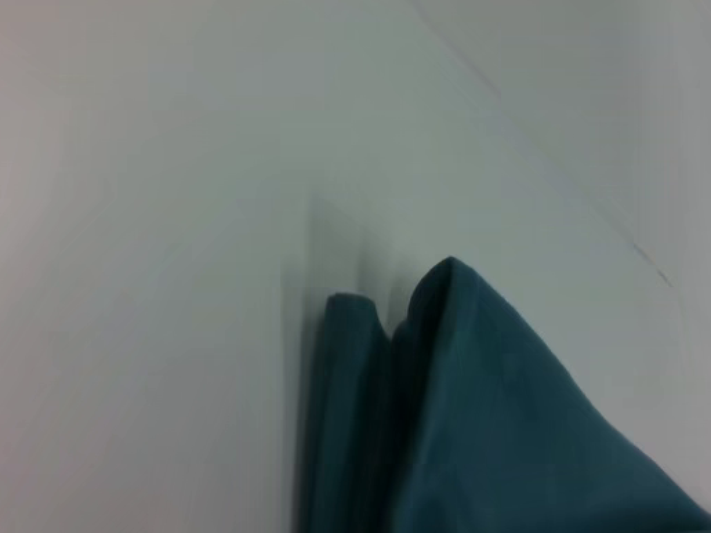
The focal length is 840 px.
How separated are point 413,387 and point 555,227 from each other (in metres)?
0.17

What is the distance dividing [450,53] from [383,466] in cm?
20.2

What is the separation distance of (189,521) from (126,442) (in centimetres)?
2.2

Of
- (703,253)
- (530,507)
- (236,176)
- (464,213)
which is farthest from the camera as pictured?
(703,253)

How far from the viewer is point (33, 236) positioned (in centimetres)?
17.0

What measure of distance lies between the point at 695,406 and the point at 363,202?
0.825ft

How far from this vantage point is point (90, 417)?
167 mm

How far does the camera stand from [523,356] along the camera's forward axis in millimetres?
271

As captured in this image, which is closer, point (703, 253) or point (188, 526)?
point (188, 526)

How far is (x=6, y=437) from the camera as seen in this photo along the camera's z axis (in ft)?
0.50

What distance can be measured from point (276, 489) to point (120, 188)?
7.9cm

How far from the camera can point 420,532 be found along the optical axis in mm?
222

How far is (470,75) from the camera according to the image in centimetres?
36.8

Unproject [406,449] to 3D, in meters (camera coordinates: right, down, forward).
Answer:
(0.014, 0.050, 0.229)

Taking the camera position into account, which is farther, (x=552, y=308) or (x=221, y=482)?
(x=552, y=308)

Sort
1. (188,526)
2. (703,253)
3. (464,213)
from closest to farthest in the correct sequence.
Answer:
1. (188,526)
2. (464,213)
3. (703,253)

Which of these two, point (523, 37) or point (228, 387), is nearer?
point (228, 387)

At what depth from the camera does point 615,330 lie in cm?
39.0

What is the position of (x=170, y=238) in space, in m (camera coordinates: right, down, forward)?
(-0.044, -0.007, 0.199)

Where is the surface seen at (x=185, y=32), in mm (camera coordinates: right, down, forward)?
(-47, -64, 230)

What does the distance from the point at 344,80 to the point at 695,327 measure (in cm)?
28.8

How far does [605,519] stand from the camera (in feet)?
0.96

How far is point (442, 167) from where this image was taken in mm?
318
